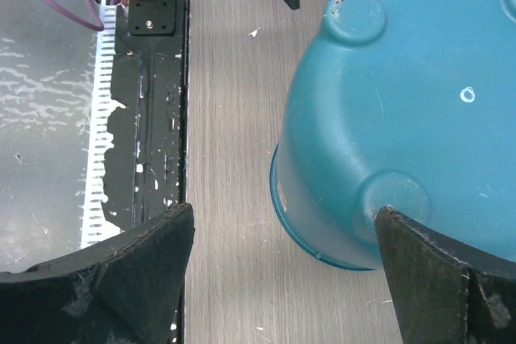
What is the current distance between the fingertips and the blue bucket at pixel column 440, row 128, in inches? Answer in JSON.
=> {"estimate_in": 3.8}
